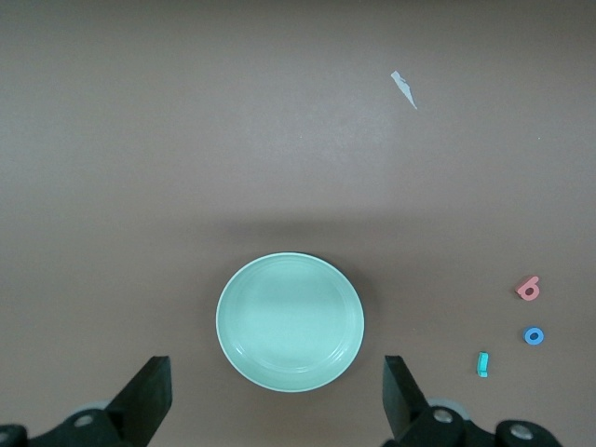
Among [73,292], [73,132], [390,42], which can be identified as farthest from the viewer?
[73,292]

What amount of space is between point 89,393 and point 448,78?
0.67m

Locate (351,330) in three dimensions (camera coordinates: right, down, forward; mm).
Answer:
(69, 139, 489)

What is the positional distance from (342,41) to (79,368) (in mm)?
591

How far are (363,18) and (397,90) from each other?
97mm

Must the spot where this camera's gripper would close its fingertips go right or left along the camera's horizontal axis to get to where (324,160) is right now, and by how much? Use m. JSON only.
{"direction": "right", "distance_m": 0.041}

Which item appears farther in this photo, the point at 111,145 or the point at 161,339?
the point at 161,339

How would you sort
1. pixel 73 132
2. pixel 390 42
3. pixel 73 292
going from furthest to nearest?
1. pixel 73 292
2. pixel 73 132
3. pixel 390 42

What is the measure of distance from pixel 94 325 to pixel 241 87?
39.8 cm

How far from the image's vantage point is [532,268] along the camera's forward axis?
47.9 centimetres

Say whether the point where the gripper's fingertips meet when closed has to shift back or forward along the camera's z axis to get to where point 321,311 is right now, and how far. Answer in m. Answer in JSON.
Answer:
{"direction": "forward", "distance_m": 0.331}

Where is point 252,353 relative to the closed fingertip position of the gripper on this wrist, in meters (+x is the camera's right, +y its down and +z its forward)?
(-0.057, 0.115, 0.343)

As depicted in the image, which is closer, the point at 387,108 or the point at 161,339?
the point at 387,108

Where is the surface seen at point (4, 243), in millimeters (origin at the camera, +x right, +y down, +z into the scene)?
(-422, 23, 508)

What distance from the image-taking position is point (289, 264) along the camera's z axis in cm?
48.6

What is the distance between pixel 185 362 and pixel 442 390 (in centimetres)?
37.3

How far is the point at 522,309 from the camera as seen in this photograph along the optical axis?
0.49m

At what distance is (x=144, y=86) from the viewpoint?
46.4cm

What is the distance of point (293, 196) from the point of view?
479mm

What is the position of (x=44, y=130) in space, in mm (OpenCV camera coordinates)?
(-344, -130, 480)

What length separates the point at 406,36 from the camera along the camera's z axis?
0.44 meters

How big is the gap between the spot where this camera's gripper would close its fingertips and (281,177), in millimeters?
337

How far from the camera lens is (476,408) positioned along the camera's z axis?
515 mm

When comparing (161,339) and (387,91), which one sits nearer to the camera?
(387,91)

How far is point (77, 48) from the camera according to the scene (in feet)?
1.51

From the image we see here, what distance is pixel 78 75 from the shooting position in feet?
1.53

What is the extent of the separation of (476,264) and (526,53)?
0.27m
